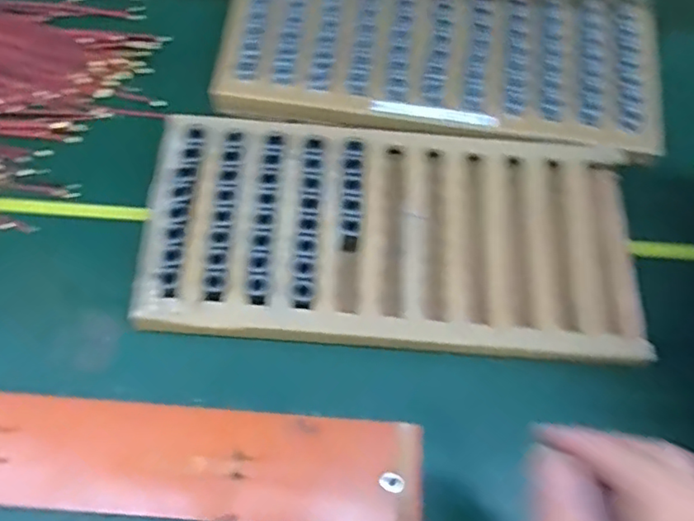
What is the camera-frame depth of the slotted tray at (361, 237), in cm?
44.9
